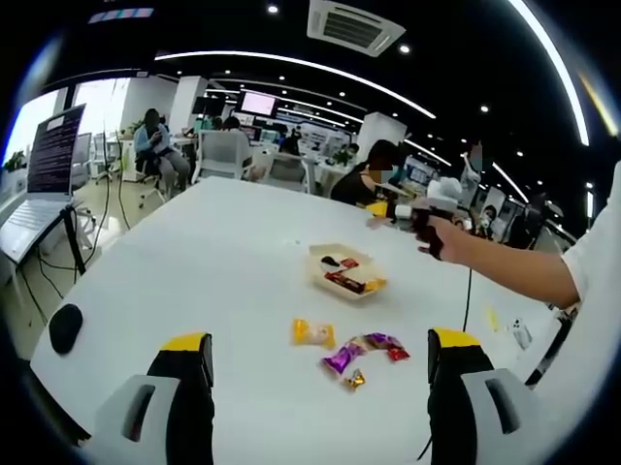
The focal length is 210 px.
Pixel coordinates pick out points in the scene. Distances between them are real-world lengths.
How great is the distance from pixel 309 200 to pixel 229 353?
873 millimetres

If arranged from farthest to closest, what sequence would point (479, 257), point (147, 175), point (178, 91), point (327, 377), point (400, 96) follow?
point (178, 91), point (400, 96), point (147, 175), point (479, 257), point (327, 377)

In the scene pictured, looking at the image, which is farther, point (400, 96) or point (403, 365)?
point (400, 96)

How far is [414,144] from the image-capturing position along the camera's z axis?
4937 mm

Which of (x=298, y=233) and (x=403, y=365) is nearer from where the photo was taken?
(x=403, y=365)

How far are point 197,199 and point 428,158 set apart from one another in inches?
228.12

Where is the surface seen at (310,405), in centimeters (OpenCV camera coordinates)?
(-0.7, 22.3, 20.7)

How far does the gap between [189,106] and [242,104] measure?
11.464 feet

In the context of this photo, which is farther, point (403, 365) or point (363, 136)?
point (363, 136)

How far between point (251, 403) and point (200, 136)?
6.417ft

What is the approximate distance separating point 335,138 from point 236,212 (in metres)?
5.524

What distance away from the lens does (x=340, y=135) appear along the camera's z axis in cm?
534.7

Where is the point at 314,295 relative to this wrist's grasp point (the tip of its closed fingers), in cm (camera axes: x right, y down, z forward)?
(0.0, 7.1, 29.4)

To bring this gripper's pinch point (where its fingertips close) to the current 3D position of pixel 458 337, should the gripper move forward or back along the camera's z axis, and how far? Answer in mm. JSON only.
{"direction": "back", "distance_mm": 44}

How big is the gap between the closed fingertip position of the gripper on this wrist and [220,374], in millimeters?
202

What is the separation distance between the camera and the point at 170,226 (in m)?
0.477

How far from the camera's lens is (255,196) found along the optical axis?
87.5 centimetres

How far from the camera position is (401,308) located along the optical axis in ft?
1.467

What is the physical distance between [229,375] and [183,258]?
286 mm

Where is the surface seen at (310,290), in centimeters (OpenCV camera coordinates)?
(-1.1, 11.2, 43.2)

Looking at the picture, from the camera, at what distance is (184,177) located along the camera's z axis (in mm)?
2020

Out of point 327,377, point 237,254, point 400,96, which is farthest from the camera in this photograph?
point 400,96

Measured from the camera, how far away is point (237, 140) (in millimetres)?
1571

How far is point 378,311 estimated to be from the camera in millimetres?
421

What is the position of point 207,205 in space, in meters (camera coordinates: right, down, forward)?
(-0.391, -0.115, 0.660)

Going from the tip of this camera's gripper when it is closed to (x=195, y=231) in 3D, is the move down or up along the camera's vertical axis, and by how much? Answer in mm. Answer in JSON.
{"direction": "up", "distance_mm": 70}

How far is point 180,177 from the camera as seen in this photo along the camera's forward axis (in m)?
1.989
